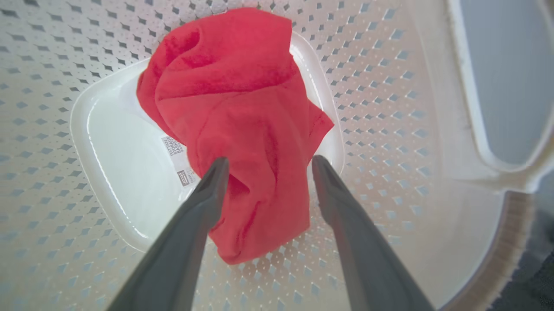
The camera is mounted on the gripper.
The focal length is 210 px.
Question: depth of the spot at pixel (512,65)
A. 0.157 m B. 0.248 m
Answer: B

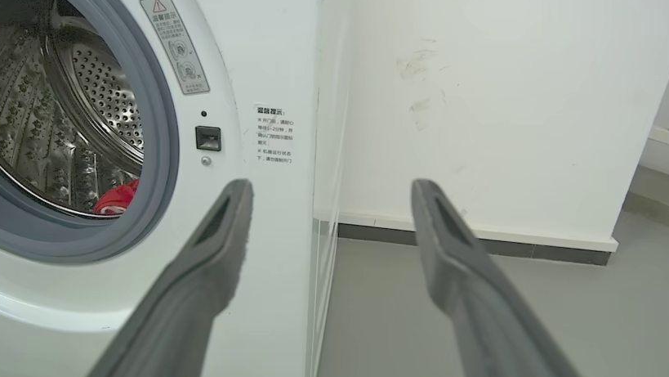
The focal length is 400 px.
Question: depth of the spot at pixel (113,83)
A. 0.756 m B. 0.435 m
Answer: A

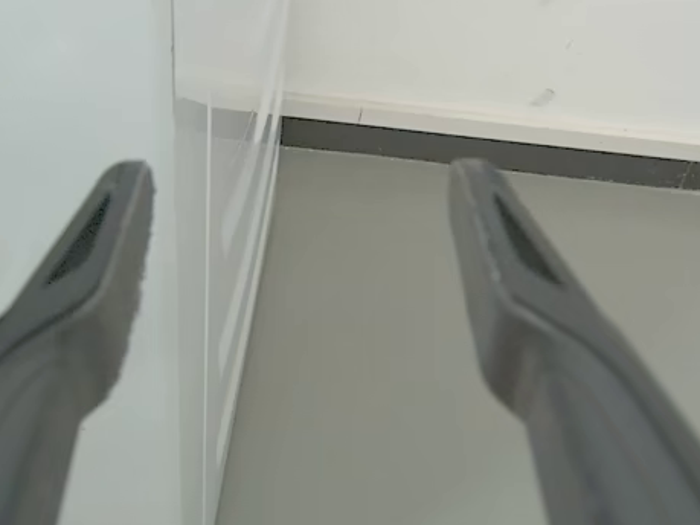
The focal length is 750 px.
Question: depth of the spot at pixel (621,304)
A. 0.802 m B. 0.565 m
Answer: A

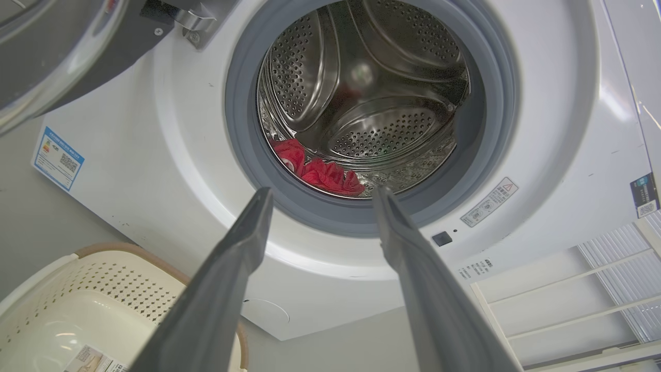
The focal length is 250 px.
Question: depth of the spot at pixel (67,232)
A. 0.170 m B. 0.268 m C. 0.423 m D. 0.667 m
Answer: C

